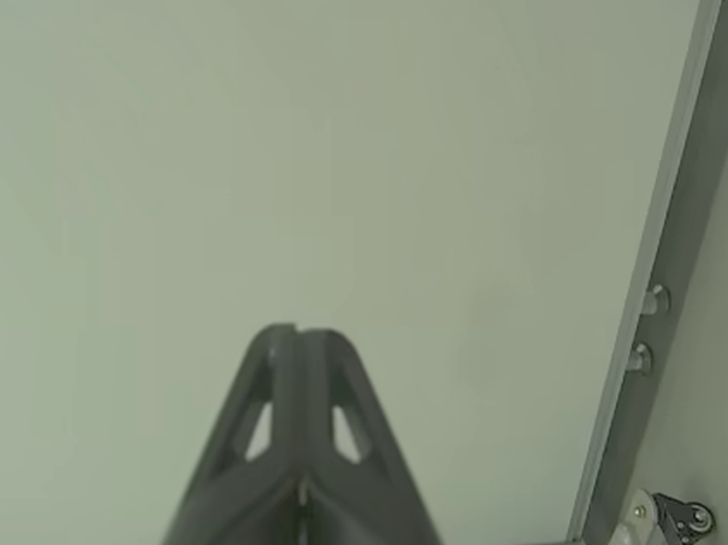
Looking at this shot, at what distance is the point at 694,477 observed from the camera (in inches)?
38.70

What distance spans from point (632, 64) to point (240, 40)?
1.163 feet

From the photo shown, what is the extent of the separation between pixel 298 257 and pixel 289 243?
1.9 centimetres

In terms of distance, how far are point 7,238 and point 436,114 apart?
423mm

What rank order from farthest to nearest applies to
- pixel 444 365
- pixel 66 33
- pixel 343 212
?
pixel 444 365 > pixel 343 212 > pixel 66 33

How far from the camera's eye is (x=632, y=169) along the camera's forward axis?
0.853 m

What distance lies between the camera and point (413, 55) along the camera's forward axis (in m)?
0.755

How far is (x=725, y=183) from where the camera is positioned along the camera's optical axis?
886 millimetres

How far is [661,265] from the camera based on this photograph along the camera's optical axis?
3.337 ft

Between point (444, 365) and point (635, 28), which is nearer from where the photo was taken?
point (635, 28)

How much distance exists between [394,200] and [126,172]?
25.8 centimetres

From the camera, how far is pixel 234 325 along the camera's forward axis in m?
0.875

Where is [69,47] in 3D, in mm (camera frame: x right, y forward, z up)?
(-250, 699, 192)

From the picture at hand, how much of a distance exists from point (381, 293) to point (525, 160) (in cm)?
19.6

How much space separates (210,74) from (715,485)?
0.681 meters

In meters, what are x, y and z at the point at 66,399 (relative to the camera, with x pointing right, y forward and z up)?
(-0.327, 0.901, -0.141)

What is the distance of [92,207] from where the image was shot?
0.782 m

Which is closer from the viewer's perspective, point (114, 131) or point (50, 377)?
point (114, 131)

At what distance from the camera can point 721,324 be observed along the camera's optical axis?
909mm

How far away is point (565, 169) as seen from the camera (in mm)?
841

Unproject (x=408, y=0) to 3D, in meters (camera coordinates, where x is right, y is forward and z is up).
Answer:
(0.037, 0.727, 0.231)

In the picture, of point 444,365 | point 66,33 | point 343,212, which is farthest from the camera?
point 444,365

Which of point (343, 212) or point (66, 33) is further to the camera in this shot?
point (343, 212)
